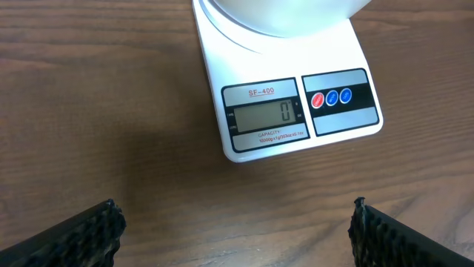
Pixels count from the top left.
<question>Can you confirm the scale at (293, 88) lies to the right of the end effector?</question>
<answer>Yes.</answer>
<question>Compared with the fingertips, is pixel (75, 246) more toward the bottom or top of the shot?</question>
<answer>Bottom.</answer>
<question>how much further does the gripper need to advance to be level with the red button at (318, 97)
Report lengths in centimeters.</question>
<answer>About 13.5 centimeters.</answer>
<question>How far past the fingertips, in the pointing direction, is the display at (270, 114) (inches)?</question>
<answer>About 4.6 inches.</answer>
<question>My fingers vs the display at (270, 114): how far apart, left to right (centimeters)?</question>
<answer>2.7 centimeters to the right.</answer>
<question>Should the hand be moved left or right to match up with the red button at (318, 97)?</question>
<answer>Right.</answer>
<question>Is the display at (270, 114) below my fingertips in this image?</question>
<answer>No.</answer>
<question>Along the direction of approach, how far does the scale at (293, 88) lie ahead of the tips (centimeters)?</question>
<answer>About 13.5 centimeters.</answer>
